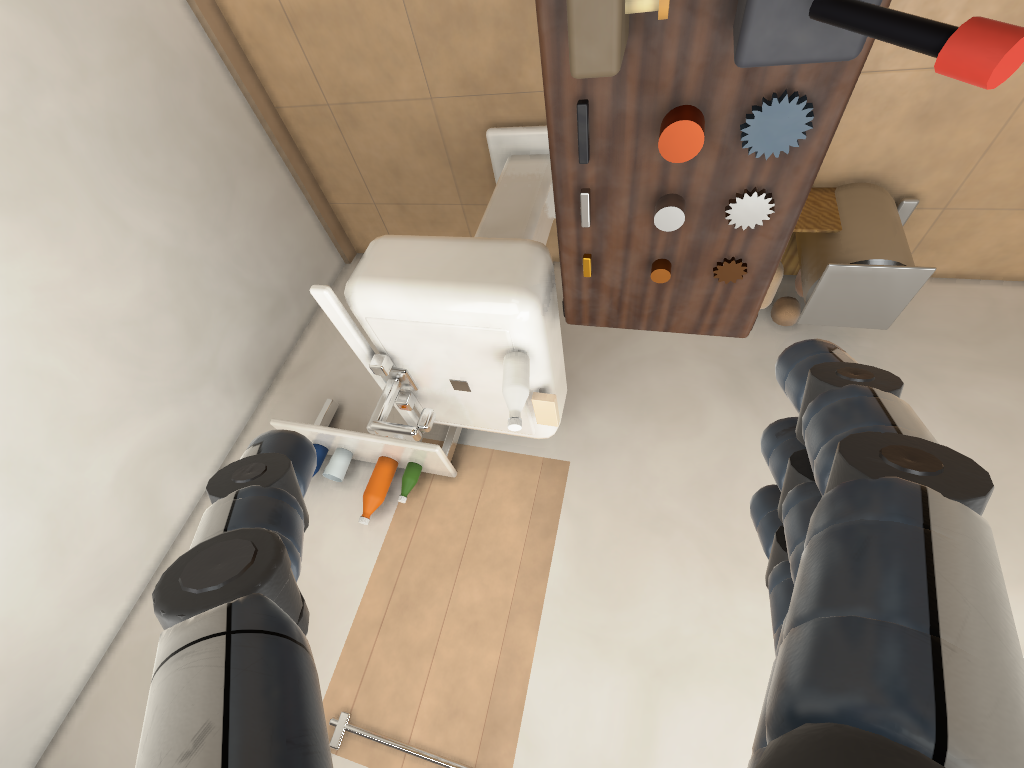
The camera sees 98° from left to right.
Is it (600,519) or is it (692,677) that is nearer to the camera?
(692,677)

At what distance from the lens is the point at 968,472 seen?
62 mm

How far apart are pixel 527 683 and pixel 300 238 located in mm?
1892

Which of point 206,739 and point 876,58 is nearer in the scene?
point 206,739

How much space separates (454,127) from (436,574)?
5.004ft

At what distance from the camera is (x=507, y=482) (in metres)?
1.484

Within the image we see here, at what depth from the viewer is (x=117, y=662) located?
4.482ft

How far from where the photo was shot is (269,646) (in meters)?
0.070

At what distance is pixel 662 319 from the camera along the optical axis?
3.196ft

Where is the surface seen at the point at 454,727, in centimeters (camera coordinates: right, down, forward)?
(-14.6, 87.5, 114.2)

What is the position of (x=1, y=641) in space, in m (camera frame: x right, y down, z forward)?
(-1.305, 0.658, 1.146)

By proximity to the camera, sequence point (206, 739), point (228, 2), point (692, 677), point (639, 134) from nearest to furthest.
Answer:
point (206, 739), point (639, 134), point (692, 677), point (228, 2)

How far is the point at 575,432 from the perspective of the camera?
5.067ft

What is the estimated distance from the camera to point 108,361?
130.6 cm

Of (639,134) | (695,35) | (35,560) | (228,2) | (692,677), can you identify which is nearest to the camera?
(695,35)

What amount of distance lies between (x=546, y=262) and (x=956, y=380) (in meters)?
1.436

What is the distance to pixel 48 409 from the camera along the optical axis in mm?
1184

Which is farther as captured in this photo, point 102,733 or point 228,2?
point 228,2

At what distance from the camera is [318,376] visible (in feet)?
6.164

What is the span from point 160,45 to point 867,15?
5.918 feet

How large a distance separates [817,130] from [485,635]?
1.315 metres

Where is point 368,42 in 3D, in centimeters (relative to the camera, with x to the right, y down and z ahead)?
(-46.4, -110.3, 144.8)

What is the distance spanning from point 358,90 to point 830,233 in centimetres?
164.7
